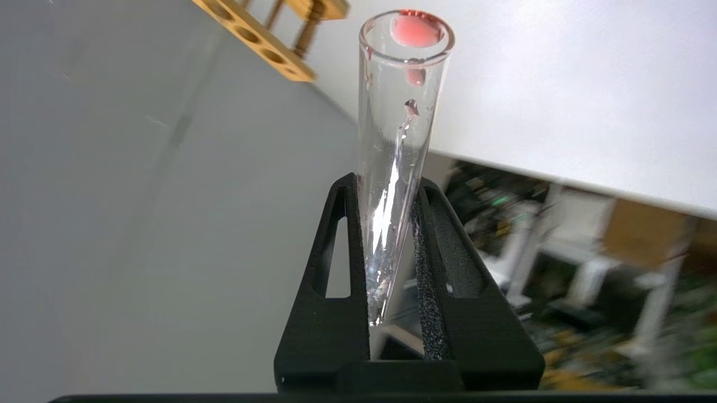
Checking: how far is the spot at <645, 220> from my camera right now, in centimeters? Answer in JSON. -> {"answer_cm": 195.5}
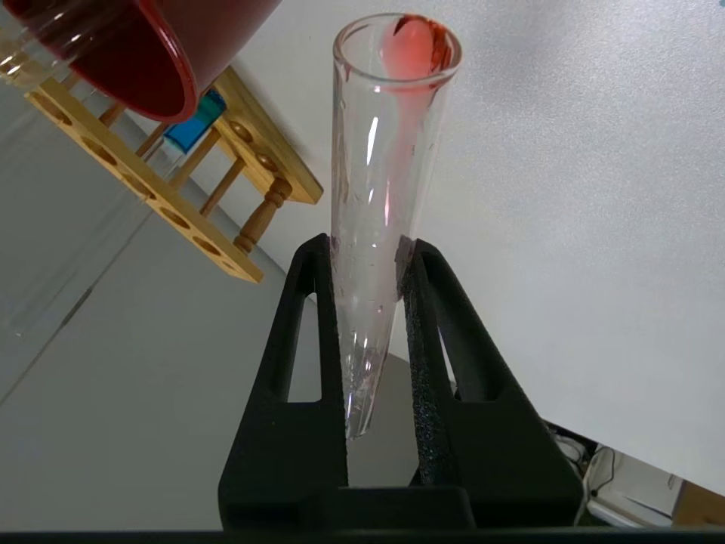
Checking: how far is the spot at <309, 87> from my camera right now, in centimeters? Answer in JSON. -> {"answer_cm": 26.2}
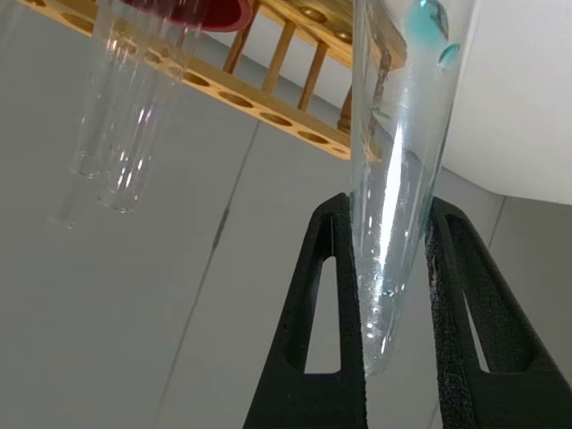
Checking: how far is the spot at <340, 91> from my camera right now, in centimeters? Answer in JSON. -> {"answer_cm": 54.3}
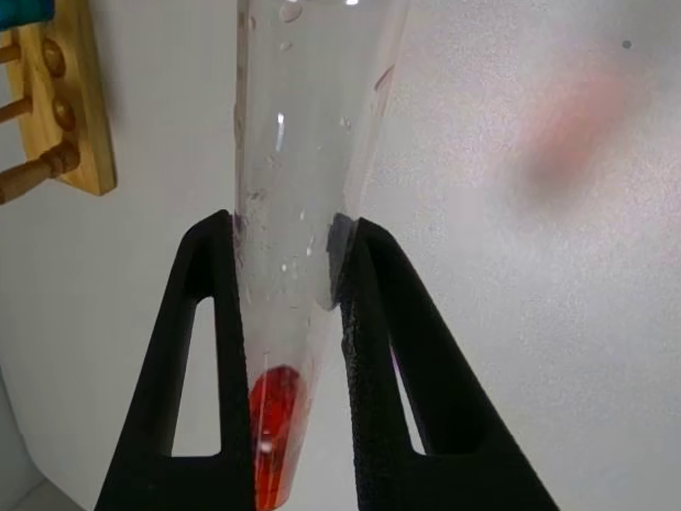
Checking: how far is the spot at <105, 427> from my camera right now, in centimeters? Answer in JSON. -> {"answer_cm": 54.3}
